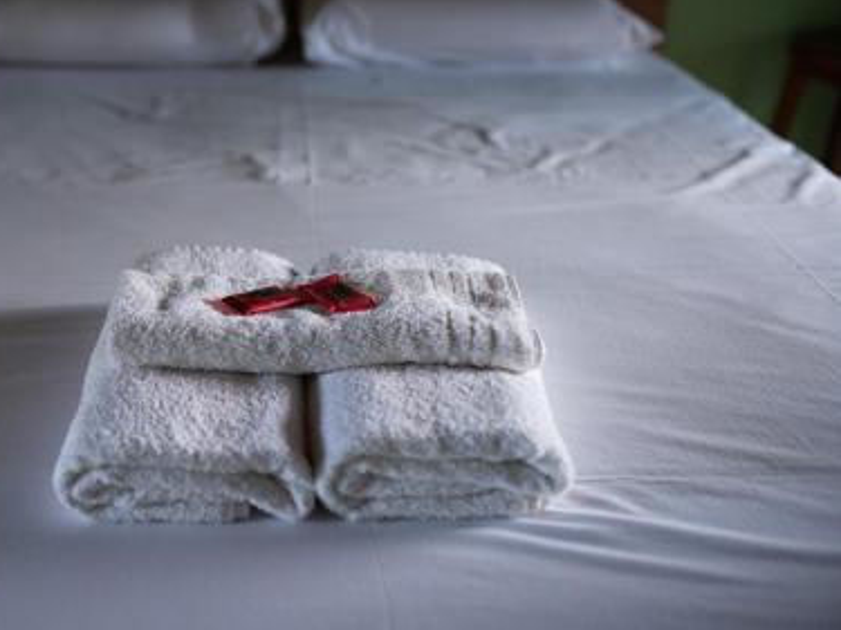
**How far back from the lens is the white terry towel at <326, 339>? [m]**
about 1.551 m

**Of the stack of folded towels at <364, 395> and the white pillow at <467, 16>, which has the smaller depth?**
the stack of folded towels

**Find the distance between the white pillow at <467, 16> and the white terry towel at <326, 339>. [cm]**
about 116.2 cm

